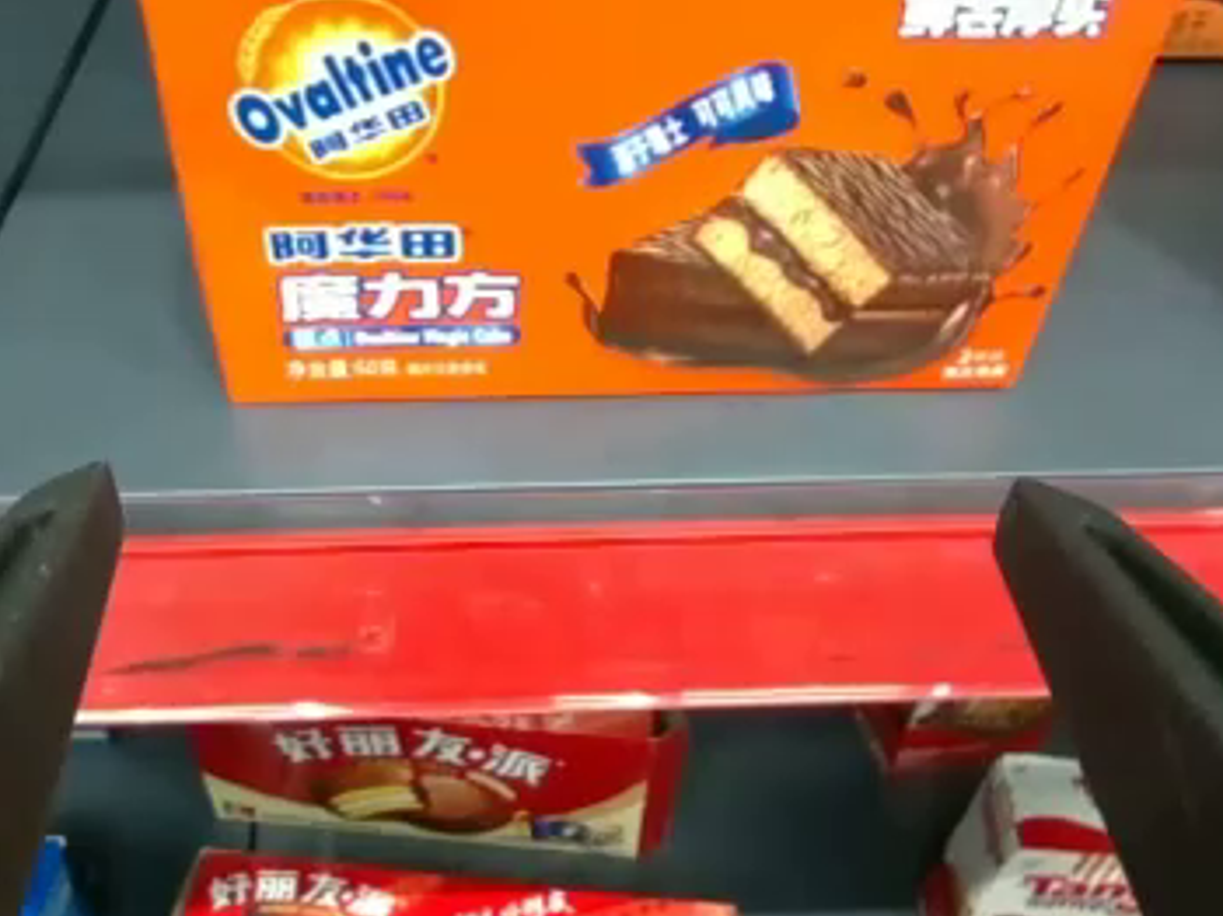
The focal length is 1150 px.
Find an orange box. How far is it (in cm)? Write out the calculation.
Position in the image: (606, 152)
Endpoints: (176, 157), (1109, 157)
Size in the image = 1109 - 176 = 933 px
True size ≈ 17.4 cm
Distance from the camera = focal length × true size / size in the image = 1150 × 17.4 / 933 = 21.4 cm
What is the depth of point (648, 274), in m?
0.231
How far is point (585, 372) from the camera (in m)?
0.249
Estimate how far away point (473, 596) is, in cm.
23.4
